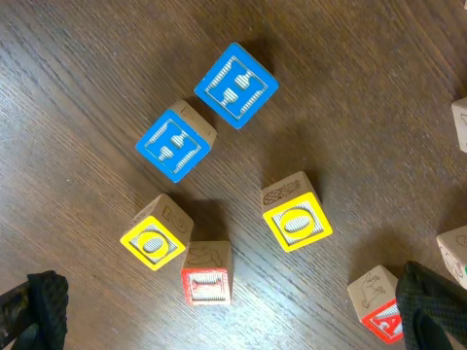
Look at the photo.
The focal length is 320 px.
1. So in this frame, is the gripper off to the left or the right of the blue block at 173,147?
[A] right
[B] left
A
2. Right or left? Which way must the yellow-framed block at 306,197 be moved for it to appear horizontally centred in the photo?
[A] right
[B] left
B
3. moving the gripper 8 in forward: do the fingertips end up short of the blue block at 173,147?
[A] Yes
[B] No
B
